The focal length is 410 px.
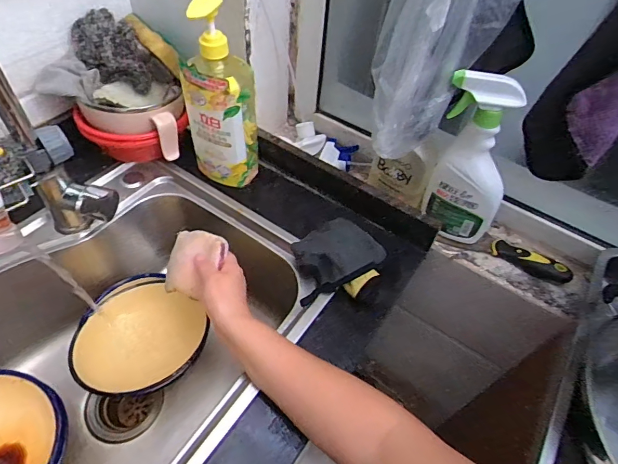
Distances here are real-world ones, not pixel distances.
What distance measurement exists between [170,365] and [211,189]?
28.2cm

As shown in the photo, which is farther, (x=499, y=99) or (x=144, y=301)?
(x=144, y=301)

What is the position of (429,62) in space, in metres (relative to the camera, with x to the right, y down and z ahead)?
(0.136, -0.191, 0.458)

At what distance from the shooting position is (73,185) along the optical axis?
1.744 ft

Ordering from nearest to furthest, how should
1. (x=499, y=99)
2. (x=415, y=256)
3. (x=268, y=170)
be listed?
(x=499, y=99) → (x=415, y=256) → (x=268, y=170)

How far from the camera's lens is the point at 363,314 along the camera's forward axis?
53.5 centimetres

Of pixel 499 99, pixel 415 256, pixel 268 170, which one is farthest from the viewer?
pixel 268 170

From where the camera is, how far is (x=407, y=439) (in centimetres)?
36.0

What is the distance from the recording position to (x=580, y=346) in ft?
1.67

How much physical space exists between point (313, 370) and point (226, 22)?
475mm

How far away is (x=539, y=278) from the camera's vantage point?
0.58 m

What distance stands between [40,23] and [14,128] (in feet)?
0.76

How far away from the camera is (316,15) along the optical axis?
0.61m

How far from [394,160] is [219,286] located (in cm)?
29.5

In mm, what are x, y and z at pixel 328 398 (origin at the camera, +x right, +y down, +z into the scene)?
(19, 162, 396)

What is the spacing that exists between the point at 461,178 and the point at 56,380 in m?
0.67

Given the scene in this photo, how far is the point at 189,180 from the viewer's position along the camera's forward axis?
0.66 meters

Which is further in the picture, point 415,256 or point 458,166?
point 415,256

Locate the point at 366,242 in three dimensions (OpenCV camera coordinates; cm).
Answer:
(8.1, 1.4, 57.4)

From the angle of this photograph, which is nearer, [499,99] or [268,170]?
[499,99]

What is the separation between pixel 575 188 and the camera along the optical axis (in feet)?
2.33

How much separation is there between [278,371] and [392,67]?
0.36 meters

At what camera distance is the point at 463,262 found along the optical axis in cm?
60.9
